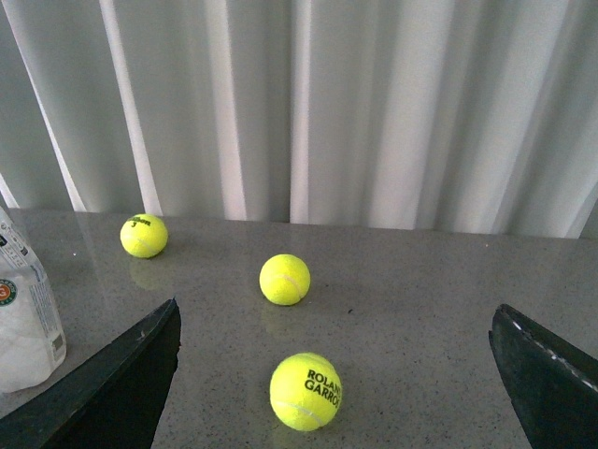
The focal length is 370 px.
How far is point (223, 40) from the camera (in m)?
0.537
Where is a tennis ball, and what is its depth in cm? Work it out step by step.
Location: (306, 390)
Opposite edges: (270, 391), (341, 391)
Size in pixels = 341 - 270 = 71 px
Actual size ≈ 6.5 cm
Distance from the camera = focal length × actual size / size in pixels = 370 × 6.5 / 71 = 33.9 cm
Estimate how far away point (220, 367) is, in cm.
41.4
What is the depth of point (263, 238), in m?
0.652
